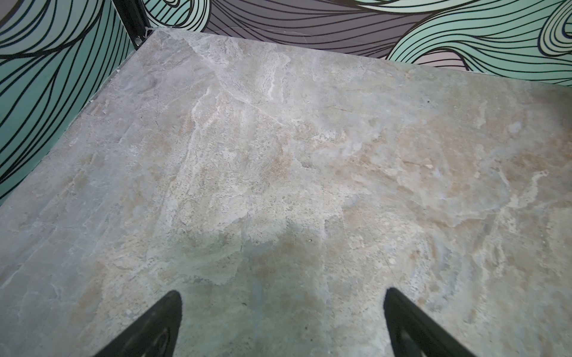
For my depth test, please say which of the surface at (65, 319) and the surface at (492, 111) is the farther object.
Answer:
surface at (492, 111)
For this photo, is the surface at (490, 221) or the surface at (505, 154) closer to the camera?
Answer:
surface at (490, 221)
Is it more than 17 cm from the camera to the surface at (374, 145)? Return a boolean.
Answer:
True
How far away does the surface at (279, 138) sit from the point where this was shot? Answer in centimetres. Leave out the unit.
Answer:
22.1
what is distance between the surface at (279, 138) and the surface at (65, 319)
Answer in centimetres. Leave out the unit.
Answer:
20.8
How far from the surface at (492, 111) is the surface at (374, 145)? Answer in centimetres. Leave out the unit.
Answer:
20.7
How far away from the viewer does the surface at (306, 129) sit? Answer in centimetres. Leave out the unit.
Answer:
23.1
